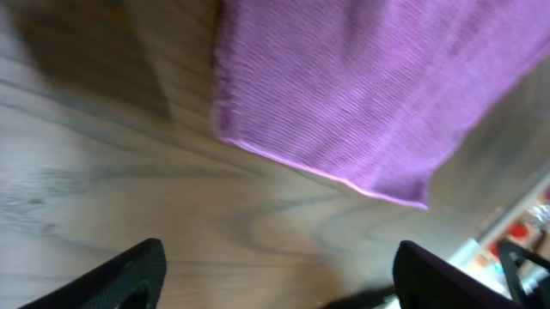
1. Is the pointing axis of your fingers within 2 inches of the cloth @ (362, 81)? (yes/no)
no
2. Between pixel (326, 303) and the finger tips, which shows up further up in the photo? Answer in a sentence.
The finger tips are further up in the photo.
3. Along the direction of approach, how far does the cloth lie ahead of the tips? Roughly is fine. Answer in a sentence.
That'd be 4 inches.
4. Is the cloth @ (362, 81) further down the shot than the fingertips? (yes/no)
No.
